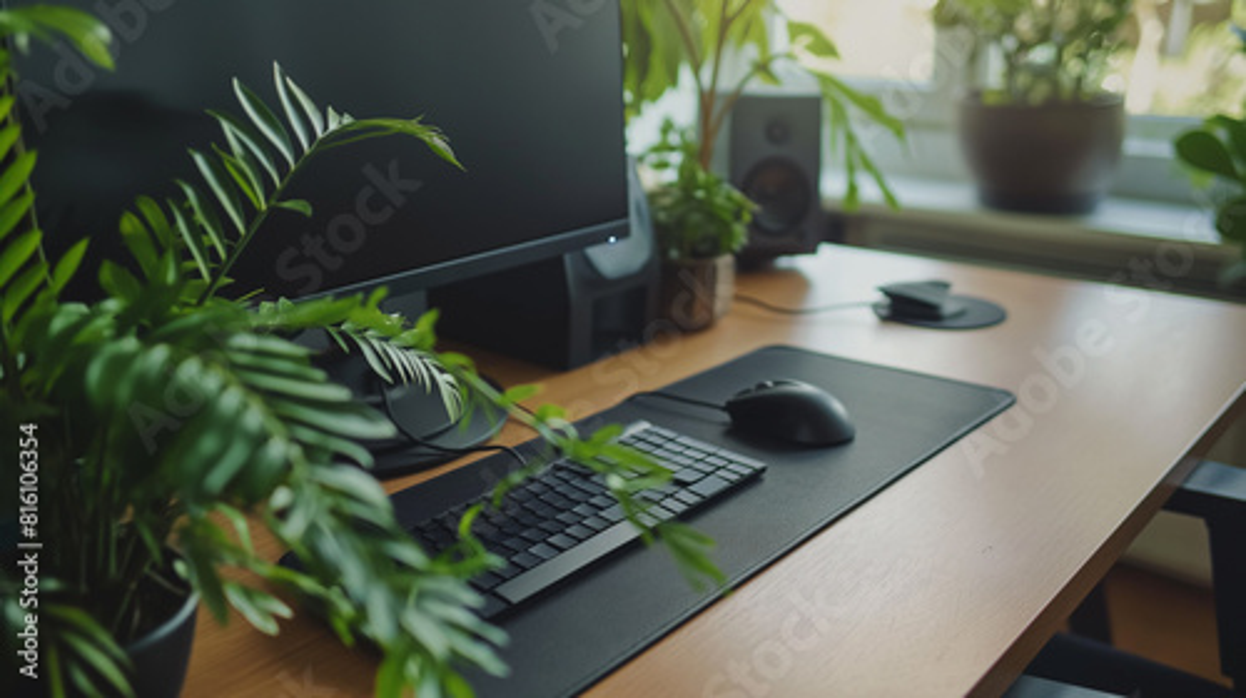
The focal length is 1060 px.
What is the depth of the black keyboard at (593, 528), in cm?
74.3
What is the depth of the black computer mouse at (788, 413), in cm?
92.3
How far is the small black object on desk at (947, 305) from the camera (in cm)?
128.9
